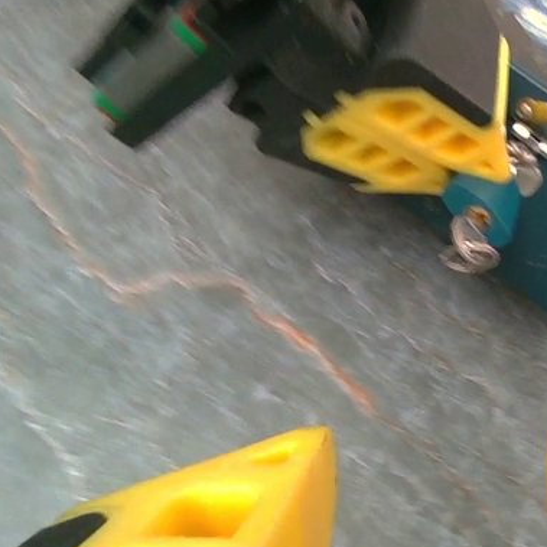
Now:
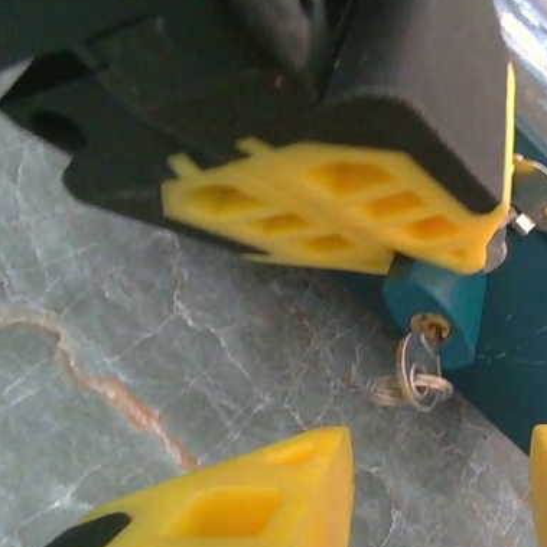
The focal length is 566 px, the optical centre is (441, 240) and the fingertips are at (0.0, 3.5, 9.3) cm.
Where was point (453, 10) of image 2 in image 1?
[444, 7]
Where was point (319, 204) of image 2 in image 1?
[387, 134]
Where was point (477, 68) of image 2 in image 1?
[467, 39]
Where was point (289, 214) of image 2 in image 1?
[372, 145]
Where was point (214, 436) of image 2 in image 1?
[354, 354]
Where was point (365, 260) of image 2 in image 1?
[429, 180]
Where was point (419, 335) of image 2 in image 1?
[467, 220]
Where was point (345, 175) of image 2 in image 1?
[396, 110]
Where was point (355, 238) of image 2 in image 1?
[416, 161]
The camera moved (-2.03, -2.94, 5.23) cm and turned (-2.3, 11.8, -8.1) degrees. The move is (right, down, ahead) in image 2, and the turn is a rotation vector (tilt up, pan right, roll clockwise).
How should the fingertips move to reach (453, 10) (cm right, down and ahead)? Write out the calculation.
Match in image 1: (444, 7)
Lens distortion: small
With the camera's turn undone = (444, 7) rotated by (2.3, -11.8, 8.1) degrees = (361, -29)
Shift in x = 361 − 453 = -92 px
Pixels from centre = 361 − 441 = -80 px
Depth = (focal length × move right − pixels from centre × move ahead) / shift = (566 × (-2.03) − (-80) × 5.23) / (-92) = (-1148.98 − (-418.4)) / (-92) = -730.58 / (-92) = 7.9 cm
Right of the camera = (x − centre x) × depth / focal length = (453 − 441) × 7.9 / 566 = 0.2 cm
Down from the camera = (y − centre y) × depth / focal length = (10 − 240) × 7.9 / 566 = -3.2 cm
Offset = (right, down, depth) − fingertips = (0.2, -3.2, 7.9) − (0.0, 3.5, 9.3) = (0.2, -6.7, -1.4) cm
Between the fingers? no
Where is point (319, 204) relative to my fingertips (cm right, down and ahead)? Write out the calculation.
Match in image 1: (387, 134)
Lens distortion: small
With the camera's turn undone = (387, 134) rotated by (2.3, -11.8, 8.1) degrees = (283, 90)
Shift in y = 90 − 204 = -114 px
Pixels from centre = 90 − 240 = -150 px
Depth = (focal length × move down − pixels from centre × move ahead) / shift = (566 × (-2.94) − (-150) × 5.23) / (-114) = (-1664.04 − (-784.5)) / (-114) = -879.54 / (-114) = 7.7 cm
Right of the camera = (x − centre x) × depth / focal length = (319 − 441) × 7.7 / 566 = -1.7 cm
Down from the camera = (y − centre y) × depth / focal length = (204 − 240) × 7.7 / 566 = -0.5 cm
Offset = (right, down, depth) − fingertips = (-1.7, -0.5, 7.7) − (0.0, 3.5, 9.3) = (-1.7, -4.0, -1.6) cm
Between the fingers? no
